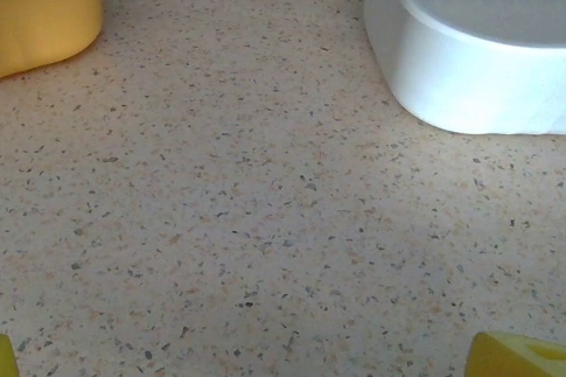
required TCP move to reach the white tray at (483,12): 18 centimeters to the right; 4 centimeters up; 29 centimeters forward
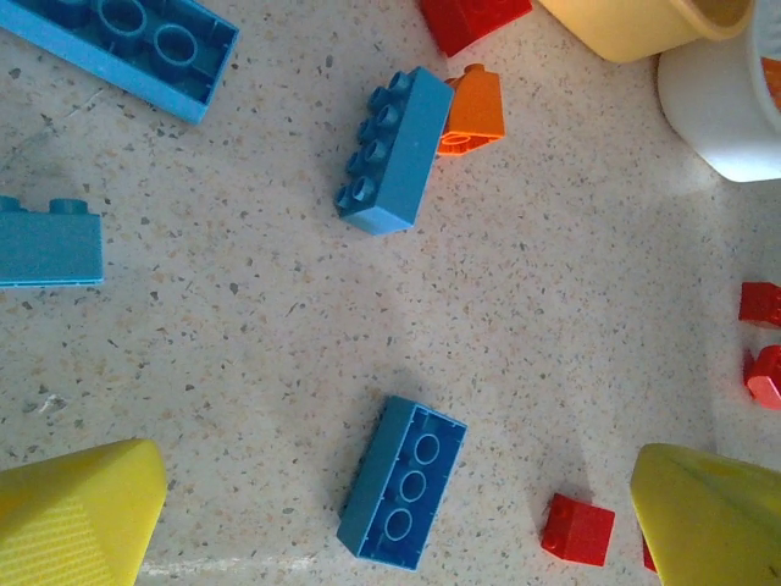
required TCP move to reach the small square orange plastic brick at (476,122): 3 centimeters to the right; 5 centimeters up; 15 centimeters forward
